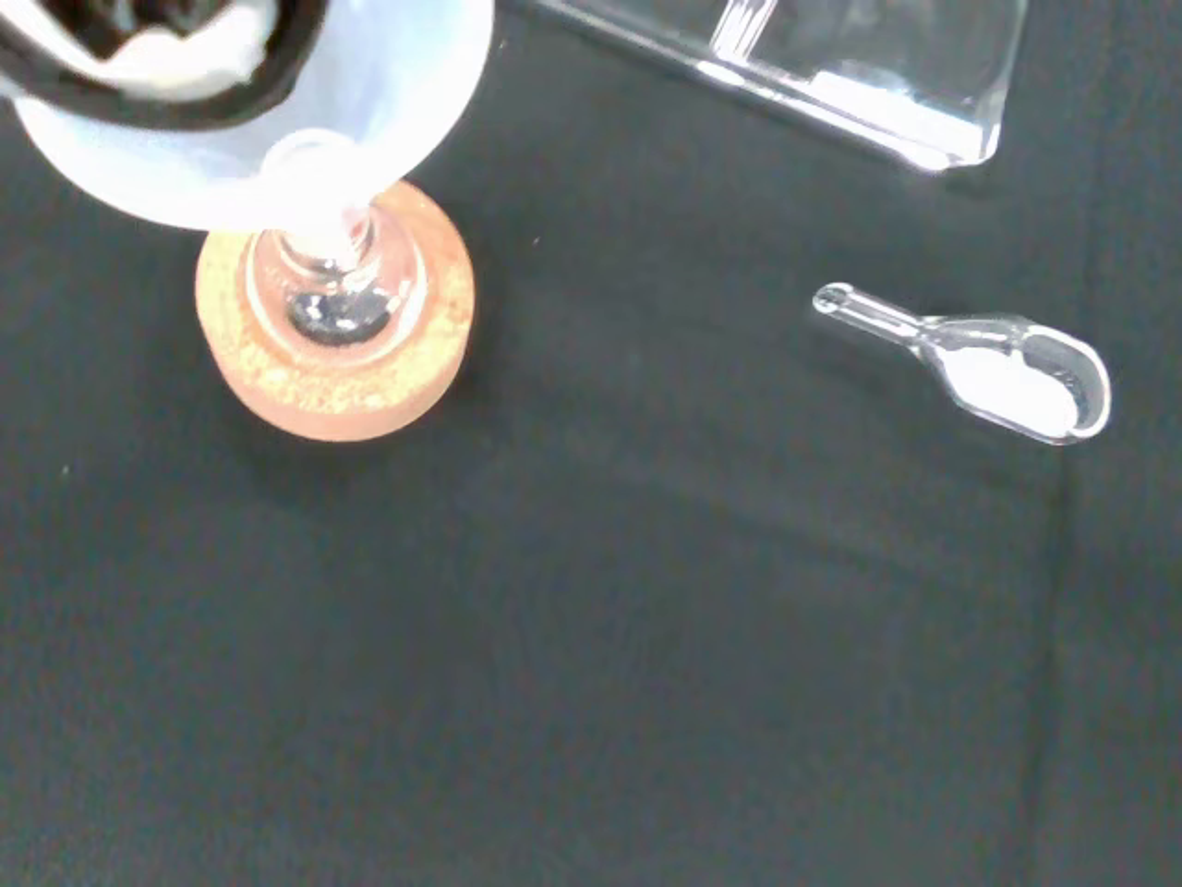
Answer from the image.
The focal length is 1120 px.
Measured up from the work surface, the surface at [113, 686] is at 0.000 m.
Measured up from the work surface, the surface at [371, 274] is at 0.044 m.
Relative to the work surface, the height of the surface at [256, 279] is 0.033 m.
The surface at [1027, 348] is 0.016 m above the work surface.
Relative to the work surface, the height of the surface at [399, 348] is 0.028 m.
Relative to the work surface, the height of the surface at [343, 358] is 0.028 m.
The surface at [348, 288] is 0.042 m above the work surface.
